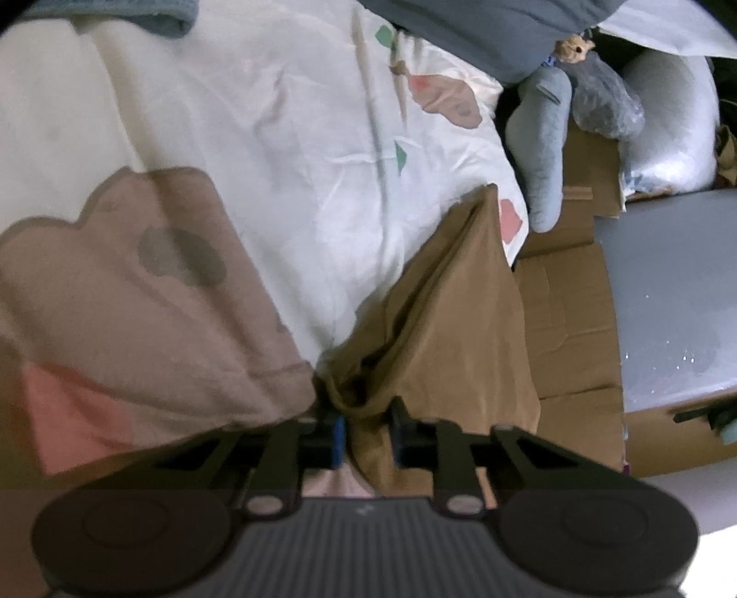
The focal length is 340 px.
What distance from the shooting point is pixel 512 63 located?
0.33 meters

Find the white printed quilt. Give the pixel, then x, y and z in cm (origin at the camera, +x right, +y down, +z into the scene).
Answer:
[277,138], at (-4.0, -8.4, 13.3)

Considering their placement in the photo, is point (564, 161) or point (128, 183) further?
point (564, 161)

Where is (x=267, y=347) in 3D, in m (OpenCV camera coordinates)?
(-0.035, 0.008, 0.121)

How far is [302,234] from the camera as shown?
0.462ft

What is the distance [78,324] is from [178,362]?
0.110ft

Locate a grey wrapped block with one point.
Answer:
(673, 285)

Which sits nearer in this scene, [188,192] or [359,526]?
[359,526]

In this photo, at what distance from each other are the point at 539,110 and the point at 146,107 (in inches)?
19.25

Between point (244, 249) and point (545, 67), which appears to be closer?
point (244, 249)

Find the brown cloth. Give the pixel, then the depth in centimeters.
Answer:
(438,322), 19.5 centimeters

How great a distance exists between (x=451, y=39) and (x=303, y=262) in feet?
1.22

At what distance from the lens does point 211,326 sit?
4.02 inches

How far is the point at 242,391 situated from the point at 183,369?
0.02m

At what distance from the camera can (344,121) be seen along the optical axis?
17.3 centimetres

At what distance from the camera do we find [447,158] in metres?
0.31

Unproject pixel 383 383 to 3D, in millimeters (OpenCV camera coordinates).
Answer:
(8, 26, 151)

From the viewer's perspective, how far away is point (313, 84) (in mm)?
157

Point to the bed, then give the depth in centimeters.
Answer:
[300,161], 14.3 centimeters

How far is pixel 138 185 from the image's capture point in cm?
8.2

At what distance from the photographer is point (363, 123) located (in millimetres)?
187
